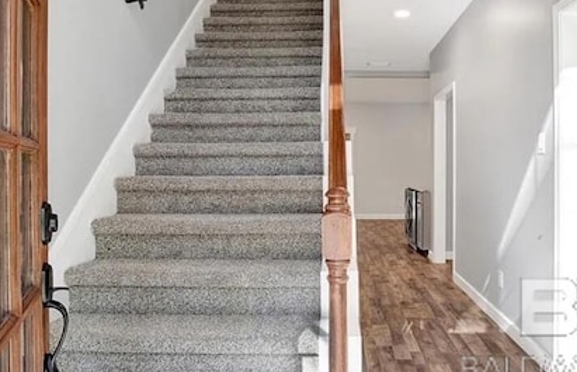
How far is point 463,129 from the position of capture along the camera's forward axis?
496 centimetres

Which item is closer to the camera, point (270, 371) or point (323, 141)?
point (270, 371)

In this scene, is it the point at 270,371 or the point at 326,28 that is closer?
the point at 270,371

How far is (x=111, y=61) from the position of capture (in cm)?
264

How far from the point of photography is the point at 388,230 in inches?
353

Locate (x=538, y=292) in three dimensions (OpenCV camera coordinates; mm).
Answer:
(1506, 643, 3116)

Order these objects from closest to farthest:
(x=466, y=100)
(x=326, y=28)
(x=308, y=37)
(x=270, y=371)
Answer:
1. (x=270, y=371)
2. (x=326, y=28)
3. (x=308, y=37)
4. (x=466, y=100)

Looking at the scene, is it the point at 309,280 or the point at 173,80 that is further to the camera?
the point at 173,80

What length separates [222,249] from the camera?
7.88 feet

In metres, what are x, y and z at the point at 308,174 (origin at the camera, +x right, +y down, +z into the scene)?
(0.11, -0.06, 2.83)

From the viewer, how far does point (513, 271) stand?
3.55 m

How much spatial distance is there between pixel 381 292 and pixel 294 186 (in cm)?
252

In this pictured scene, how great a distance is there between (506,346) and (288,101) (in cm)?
212

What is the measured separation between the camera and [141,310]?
86.4 inches

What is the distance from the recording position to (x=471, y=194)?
4721mm

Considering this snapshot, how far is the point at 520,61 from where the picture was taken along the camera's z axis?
133 inches

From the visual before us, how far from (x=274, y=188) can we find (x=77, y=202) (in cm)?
88

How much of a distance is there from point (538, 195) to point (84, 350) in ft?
8.34

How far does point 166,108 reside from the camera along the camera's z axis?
3.37 metres

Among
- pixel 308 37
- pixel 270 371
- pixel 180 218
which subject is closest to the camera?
pixel 270 371

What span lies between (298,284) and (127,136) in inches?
51.9

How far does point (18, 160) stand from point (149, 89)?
2312 mm

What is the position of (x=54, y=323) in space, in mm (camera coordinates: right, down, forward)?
(-858, 503, 2057)
